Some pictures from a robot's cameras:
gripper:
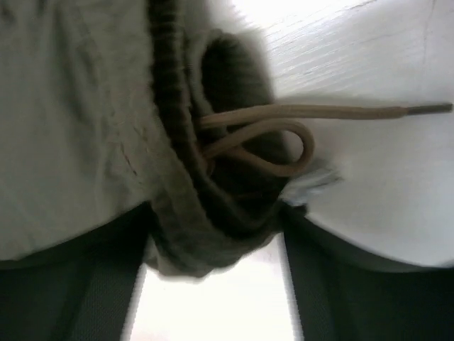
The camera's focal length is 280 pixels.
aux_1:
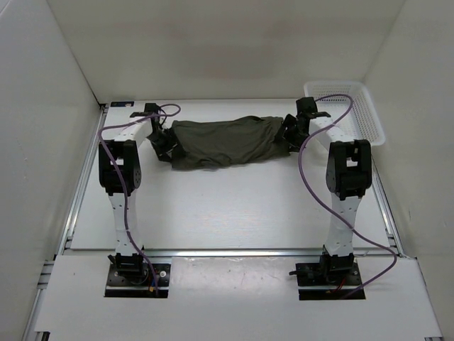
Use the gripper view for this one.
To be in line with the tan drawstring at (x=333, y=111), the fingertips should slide five centimetres to the right.
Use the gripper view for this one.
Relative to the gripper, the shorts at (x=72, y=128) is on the left.
